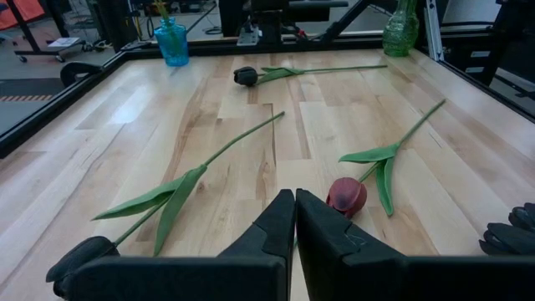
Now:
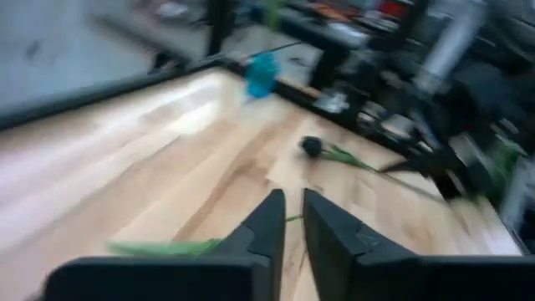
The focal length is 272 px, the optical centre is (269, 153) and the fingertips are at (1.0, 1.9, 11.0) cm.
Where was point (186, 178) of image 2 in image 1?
[144, 153]
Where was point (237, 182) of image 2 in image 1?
[193, 132]
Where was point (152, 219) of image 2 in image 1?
[131, 189]
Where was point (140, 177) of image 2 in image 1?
[102, 170]
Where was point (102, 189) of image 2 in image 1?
[73, 193]
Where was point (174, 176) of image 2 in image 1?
[131, 156]
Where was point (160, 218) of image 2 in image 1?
[137, 185]
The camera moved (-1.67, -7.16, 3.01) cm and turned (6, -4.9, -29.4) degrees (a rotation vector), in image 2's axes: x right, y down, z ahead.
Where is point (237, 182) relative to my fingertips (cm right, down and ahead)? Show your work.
In image 1: (193, 132)
Lens distortion: small
Corrected for the turn = (193, 132) rotated by (-6, 4.9, 29.4) degrees = (230, 132)
Disparity in y = 132 - 182 = -50 px
Pixels from centre = 132 - 153 = -21 px
Depth = (focal length * move down - pixels from centre * move ahead) / disparity = (272 * (-7.16) - (-21) * 3.01) / (-50) = (-1947.52 - (-63.21)) / (-50) = -1884.31 / (-50) = 37.7 cm
Right of the camera = (x - centre x) * depth / focal length = (237 - 269) * 37.7 / 272 = -4.4 cm
Down from the camera = (y - centre y) * depth / focal length = (182 - 153) * 37.7 / 272 = 4.0 cm
Offset = (right, down, depth) - fingertips = (-4.4, 4.0, 37.7) - (1.0, 1.9, 11.0) = (-5.4, 2.1, 26.7) cm
Is that point where the fingertips would close? no
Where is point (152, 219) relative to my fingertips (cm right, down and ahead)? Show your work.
In image 1: (131, 189)
Lens distortion: small
Corrected for the turn = (131, 189) rotated by (-6, 4.9, 29.4) degrees = (151, 150)
Disparity in y = 150 - 219 = -69 px
Pixels from centre = 150 - 153 = -3 px
Depth = (focal length * move down - pixels from centre * move ahead) / disparity = (272 * (-7.16) - (-3) * 3.01) / (-69) = (-1947.52 - (-9.03)) / (-69) = -1938.49 / (-69) = 28.1 cm
Right of the camera = (x - centre x) * depth / focal length = (152 - 269) * 28.1 / 272 = -12.1 cm
Down from the camera = (y - centre y) * depth / focal length = (219 - 153) * 28.1 / 272 = 6.8 cm
Offset = (right, down, depth) - fingertips = (-12.1, 6.8, 28.1) - (1.0, 1.9, 11.0) = (-13.1, 4.9, 17.1) cm
Is that point where the fingertips would close? no
